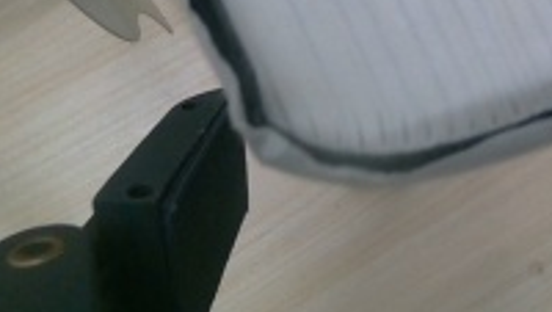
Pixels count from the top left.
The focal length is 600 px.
Depth to the point at (547, 211), please. I need it in cm.
24.1 cm.

I'd like the distance from the camera to the point at (73, 255). I need it in cm.
7.0 cm.

Guess how far the point at (393, 280) is from the lens. I need it in cm.
24.8 cm.

Camera distance of the point at (31, 106) in cm?
27.0 cm.

Determine whether the point at (249, 222) is positioned at a distance of less than 60 cm from the camera. True or false?
True.

